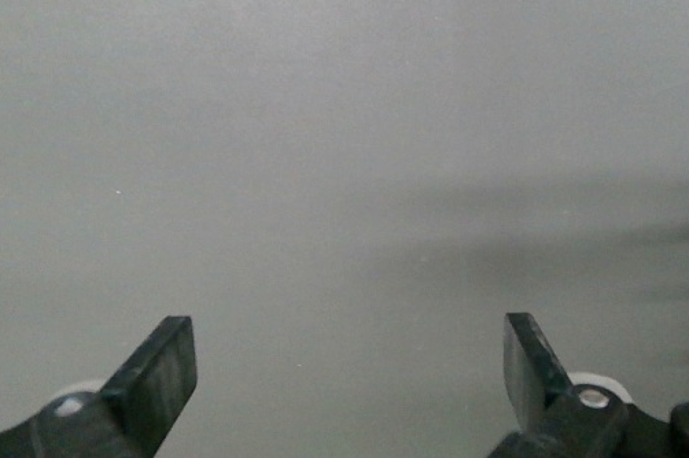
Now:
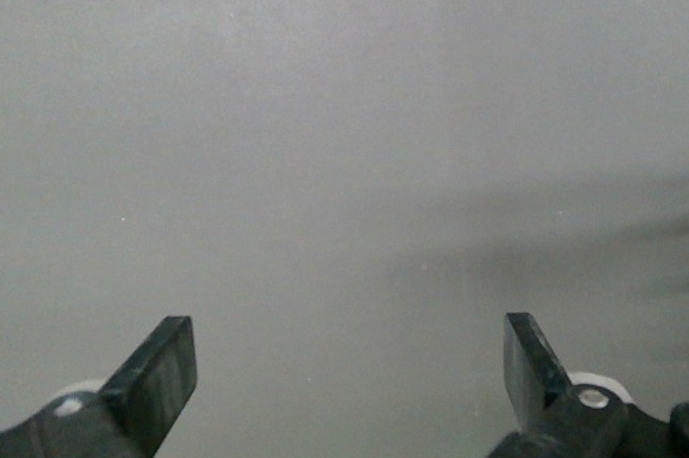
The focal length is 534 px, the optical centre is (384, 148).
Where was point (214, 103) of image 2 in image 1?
[219, 78]
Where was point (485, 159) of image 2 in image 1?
[493, 153]
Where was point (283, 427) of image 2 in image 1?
[270, 411]
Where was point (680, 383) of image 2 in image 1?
[672, 389]
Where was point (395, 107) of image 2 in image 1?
[406, 94]
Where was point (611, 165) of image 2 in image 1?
[620, 167]
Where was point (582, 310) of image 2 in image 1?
[580, 311]
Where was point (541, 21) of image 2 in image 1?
[560, 15]
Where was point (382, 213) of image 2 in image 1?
[384, 201]
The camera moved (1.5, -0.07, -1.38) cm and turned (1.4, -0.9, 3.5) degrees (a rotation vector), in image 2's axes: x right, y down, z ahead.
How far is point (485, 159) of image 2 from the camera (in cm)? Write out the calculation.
Match in image 1: (493, 153)
Lens distortion: small
With the camera's turn undone = (493, 153) rotated by (-1.4, 0.9, -3.5) degrees = (502, 159)
Parallax in x = 502 − 485 = 17 px
Pixels from centre = 502 − 384 = 118 px
Depth = (focal length × move right − pixels from centre × move ahead) ÷ parallax = (534 × 1.5 − 118 × (-1.38)) ÷ 17 = (801 − (-162.84)) ÷ 17 = 963.84 ÷ 17 = 56.7 cm
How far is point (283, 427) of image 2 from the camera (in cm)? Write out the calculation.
Match in image 1: (270, 411)
Lens distortion: small
With the camera's turn undone = (270, 411) rotated by (-1.4, 0.9, -3.5) degrees = (294, 433)
Parallax in x = 294 − 283 = 11 px
Pixels from centre = 294 − 384 = -90 px
Depth = (focal length × move right − pixels from centre × move ahead) ÷ parallax = (534 × 1.5 − (-90) × (-1.38)) ÷ 11 = (801 − 124.2) ÷ 11 = 676.8 ÷ 11 = 61.5 cm
